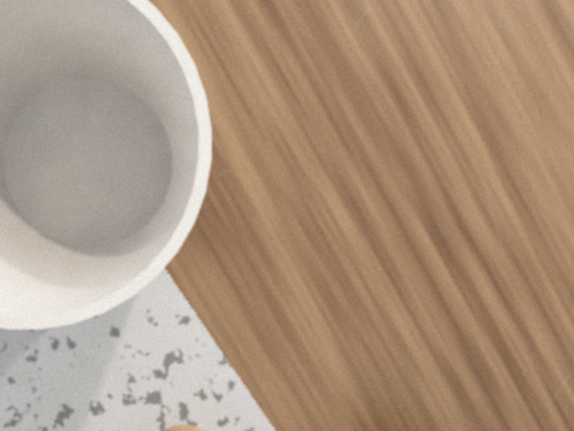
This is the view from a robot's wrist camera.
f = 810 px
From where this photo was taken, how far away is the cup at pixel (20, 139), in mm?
around 275 millimeters
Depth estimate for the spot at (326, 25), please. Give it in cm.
around 28.7 centimeters
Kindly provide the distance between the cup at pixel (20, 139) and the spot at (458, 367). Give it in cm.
around 17.4 centimeters
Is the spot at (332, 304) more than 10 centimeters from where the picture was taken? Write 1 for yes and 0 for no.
1
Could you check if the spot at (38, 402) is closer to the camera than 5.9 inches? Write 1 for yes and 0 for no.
0
